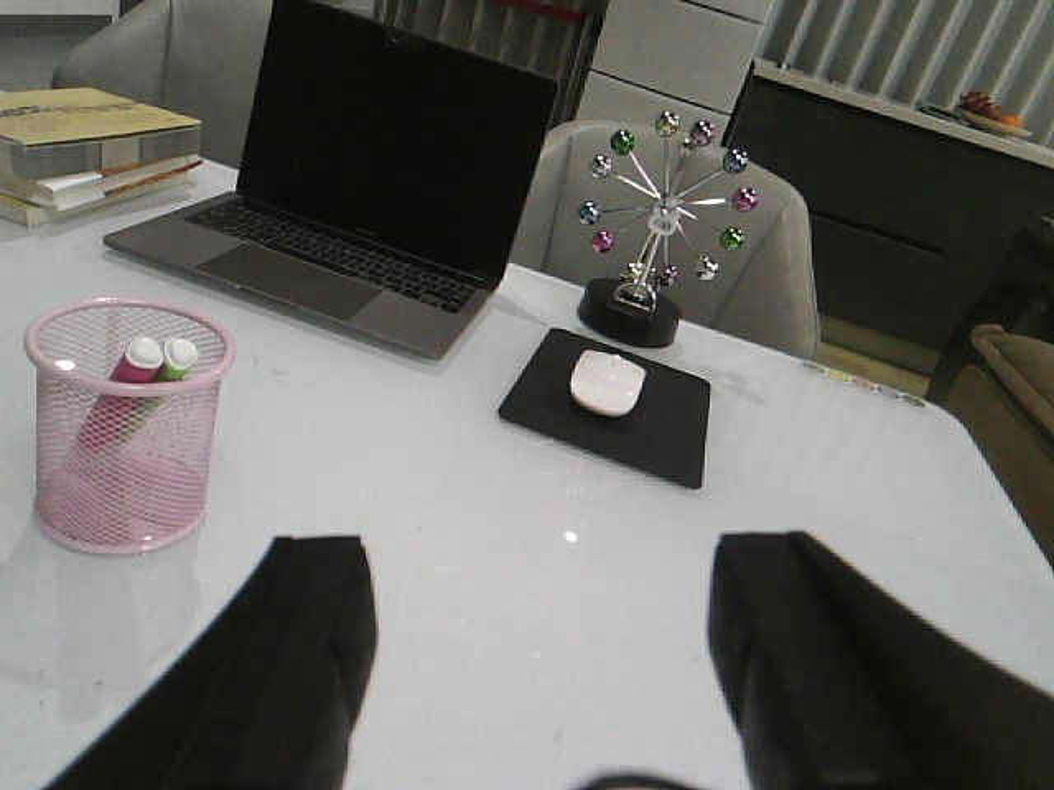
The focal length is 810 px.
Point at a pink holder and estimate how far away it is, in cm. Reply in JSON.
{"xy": [122, 448], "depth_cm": 37.1}
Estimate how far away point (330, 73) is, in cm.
81.3
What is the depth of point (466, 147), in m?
0.809
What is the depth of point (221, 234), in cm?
75.1
